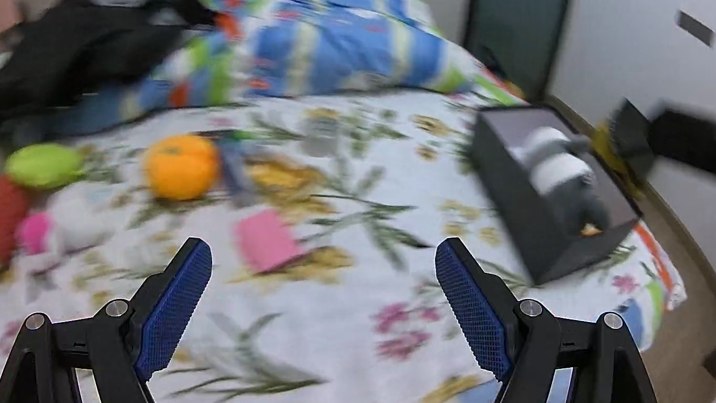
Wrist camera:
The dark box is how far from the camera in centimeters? 35.0 cm
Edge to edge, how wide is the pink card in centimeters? 7.7 cm
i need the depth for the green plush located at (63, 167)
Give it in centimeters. 51.5 cm
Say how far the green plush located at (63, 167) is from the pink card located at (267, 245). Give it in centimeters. 48.1 cm
